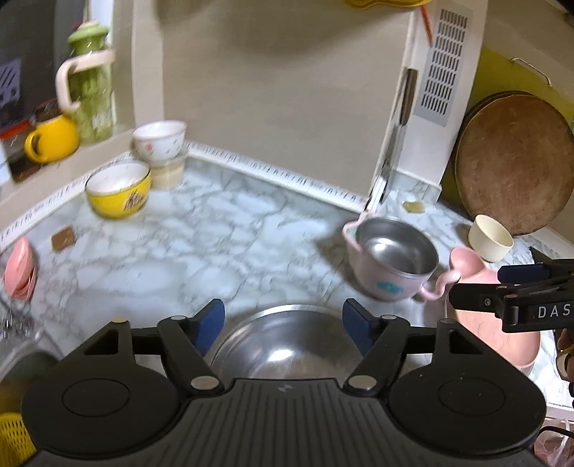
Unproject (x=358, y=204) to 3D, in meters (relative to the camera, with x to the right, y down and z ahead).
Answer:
(0.128, -0.056, 0.448)

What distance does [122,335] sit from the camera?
7.7cm

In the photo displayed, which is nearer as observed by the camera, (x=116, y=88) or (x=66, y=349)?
(x=66, y=349)

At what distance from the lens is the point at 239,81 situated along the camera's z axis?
1.372 ft

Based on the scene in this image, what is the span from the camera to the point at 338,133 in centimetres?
39.8

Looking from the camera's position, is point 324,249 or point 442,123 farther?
point 442,123

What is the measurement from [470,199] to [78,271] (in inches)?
33.05

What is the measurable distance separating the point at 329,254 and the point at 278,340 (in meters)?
0.197

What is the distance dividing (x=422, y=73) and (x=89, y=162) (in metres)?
0.730

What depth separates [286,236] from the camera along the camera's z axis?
45.5cm

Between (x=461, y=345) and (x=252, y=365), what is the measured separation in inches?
8.92

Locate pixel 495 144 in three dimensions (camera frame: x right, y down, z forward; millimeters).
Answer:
(481, -209, 438)

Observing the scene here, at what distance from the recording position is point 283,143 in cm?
45.5

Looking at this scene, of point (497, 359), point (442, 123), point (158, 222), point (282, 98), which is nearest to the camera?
point (497, 359)

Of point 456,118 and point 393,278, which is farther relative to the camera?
point 456,118

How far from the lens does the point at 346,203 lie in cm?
44.8

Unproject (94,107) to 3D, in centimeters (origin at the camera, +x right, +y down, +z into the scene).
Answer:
(-37.9, -25.9, 38.9)

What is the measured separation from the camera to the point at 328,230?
0.481 metres

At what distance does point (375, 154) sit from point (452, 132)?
29.1cm

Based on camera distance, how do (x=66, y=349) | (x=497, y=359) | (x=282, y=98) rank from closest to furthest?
(x=497, y=359)
(x=66, y=349)
(x=282, y=98)

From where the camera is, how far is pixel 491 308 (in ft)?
0.504

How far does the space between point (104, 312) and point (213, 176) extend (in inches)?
14.19

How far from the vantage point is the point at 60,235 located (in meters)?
0.367
